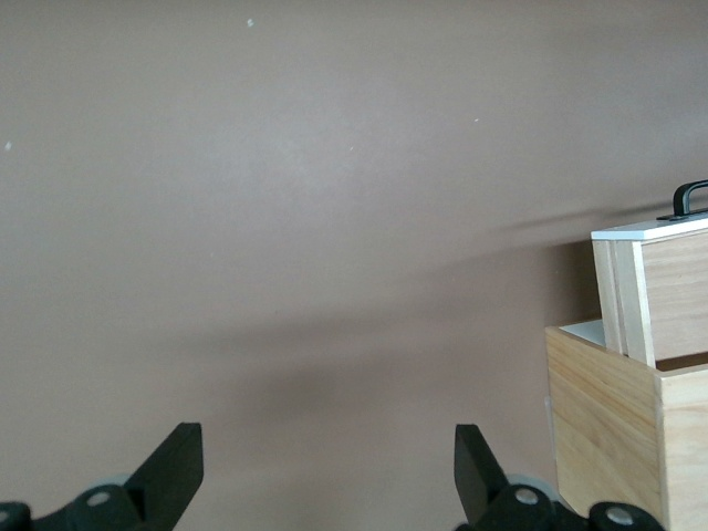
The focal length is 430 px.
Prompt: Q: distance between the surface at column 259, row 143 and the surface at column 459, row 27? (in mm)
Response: 293

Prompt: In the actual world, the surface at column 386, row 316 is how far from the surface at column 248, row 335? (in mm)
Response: 183

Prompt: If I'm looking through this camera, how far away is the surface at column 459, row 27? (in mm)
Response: 540

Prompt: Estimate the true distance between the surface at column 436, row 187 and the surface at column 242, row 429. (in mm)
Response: 410

